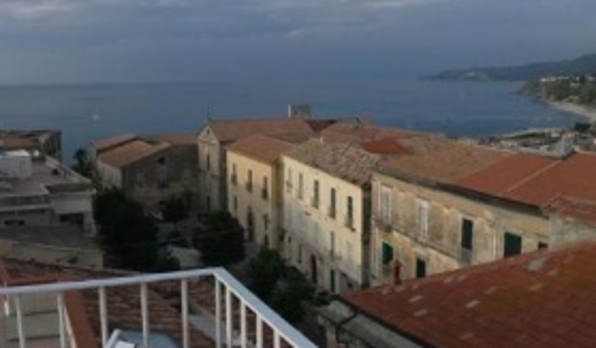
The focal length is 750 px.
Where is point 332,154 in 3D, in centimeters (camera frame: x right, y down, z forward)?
(123, -73, 2754)

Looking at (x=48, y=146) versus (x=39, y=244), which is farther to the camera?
(x=48, y=146)

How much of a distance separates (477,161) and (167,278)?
62.2 feet

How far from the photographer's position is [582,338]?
7306mm

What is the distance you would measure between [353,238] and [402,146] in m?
3.94

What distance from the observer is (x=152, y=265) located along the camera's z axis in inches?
1089

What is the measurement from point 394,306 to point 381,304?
0.15 meters

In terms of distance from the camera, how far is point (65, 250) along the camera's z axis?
17375mm

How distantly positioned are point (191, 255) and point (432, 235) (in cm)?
1202

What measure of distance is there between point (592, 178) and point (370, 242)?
820 centimetres

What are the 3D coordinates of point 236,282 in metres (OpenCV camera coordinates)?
(-0.23, 0.40, 2.84)

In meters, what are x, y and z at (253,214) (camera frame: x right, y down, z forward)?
(-2.06, 1.79, 34.67)

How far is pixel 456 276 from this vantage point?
9.03m

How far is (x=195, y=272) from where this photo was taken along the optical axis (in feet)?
10.3

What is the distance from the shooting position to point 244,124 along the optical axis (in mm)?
41677

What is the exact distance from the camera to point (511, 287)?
8.50 meters

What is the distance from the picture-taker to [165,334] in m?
5.84

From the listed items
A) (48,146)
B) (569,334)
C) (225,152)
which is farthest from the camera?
(48,146)

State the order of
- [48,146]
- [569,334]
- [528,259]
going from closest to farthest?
[569,334] < [528,259] < [48,146]

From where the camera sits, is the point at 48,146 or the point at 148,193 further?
the point at 48,146

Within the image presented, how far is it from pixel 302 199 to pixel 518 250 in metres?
12.7

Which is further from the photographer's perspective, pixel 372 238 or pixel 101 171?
pixel 101 171

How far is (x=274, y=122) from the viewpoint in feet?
140
